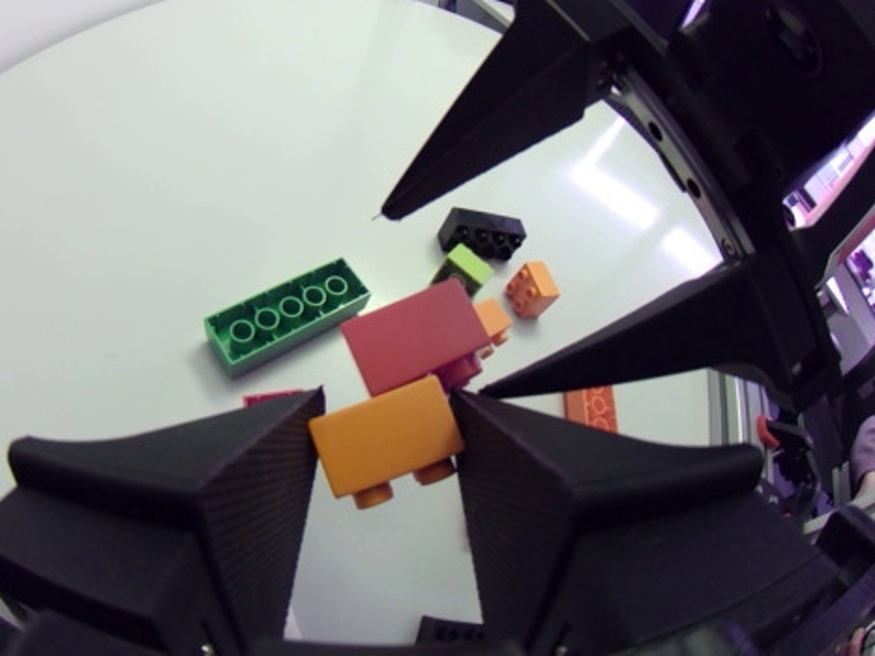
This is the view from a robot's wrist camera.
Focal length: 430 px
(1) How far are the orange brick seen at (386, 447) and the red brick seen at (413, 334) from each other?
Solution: 2.7 cm
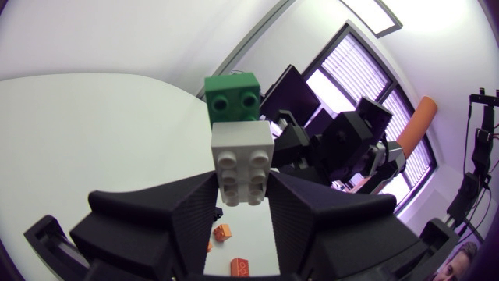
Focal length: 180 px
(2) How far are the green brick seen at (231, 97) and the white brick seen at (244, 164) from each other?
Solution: 3.6 cm
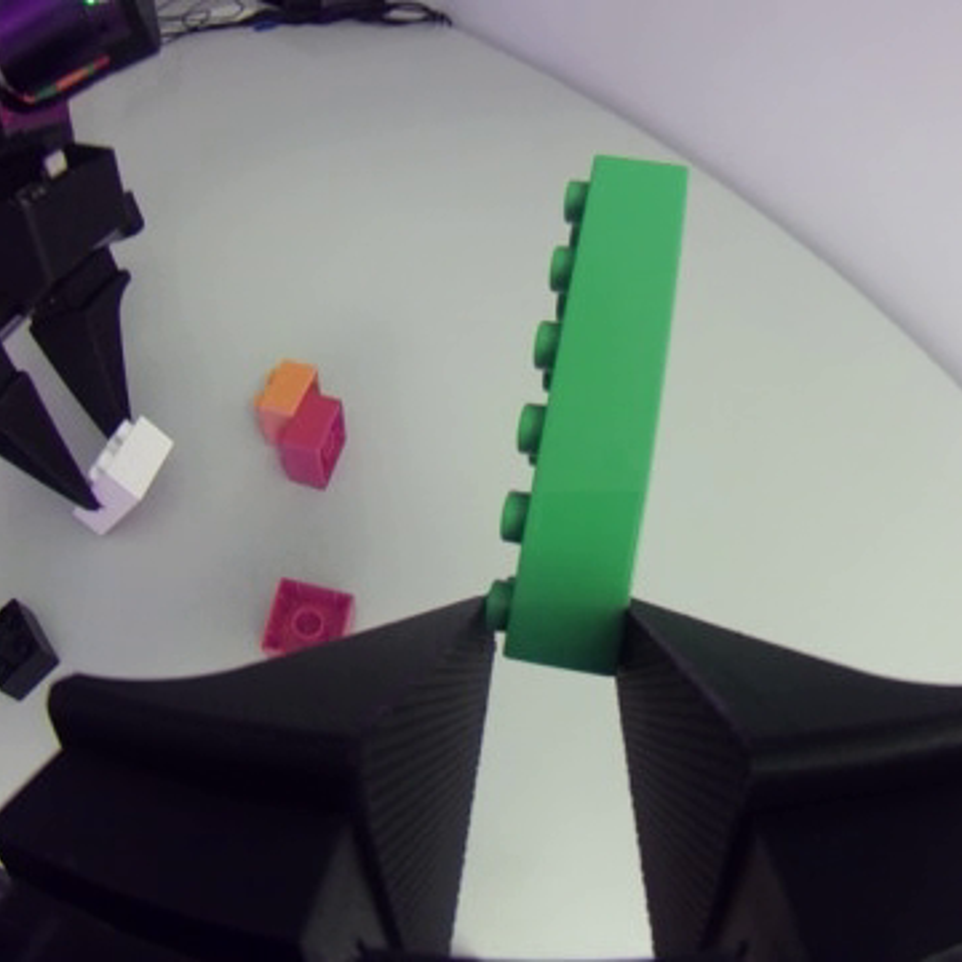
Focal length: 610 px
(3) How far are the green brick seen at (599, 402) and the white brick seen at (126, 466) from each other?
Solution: 19.4 cm
